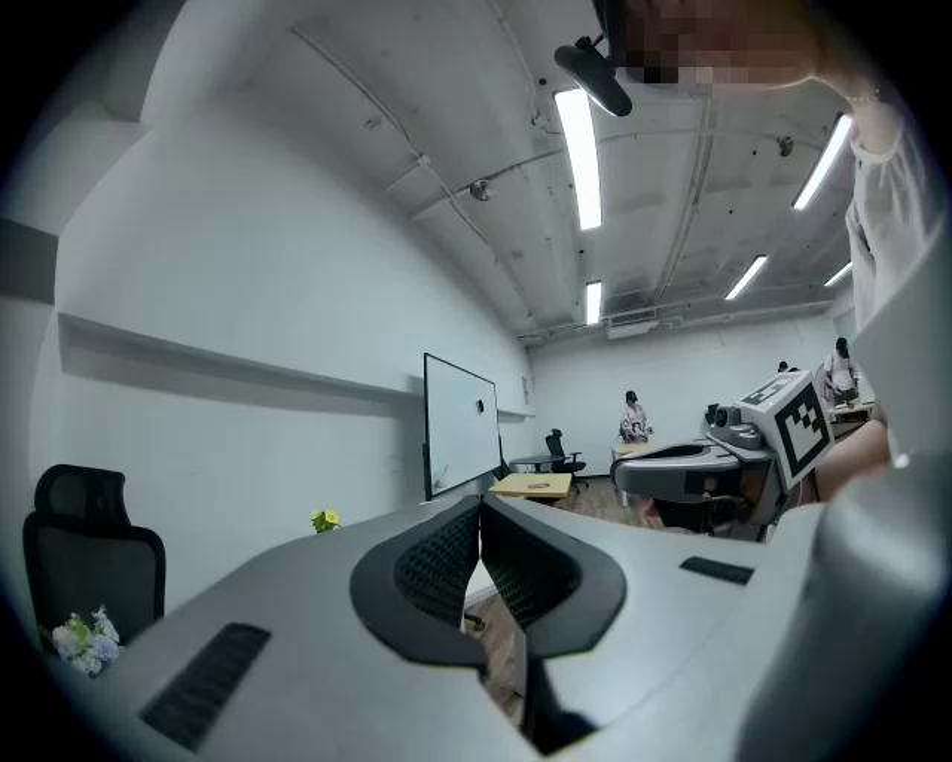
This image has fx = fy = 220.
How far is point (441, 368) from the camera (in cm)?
158.3
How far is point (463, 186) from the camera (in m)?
1.603
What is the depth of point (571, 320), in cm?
450.0
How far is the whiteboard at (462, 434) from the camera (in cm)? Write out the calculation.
Real span ≈ 92.2 cm
Opposite edges: (462, 367), (463, 484)
Span in the image = √((463 − 462)² + (484 − 367)²) = 117 px
Distance from the camera = focal length × real span ÷ span in the image = 220 × 92.2 ÷ 117 = 173.4 cm
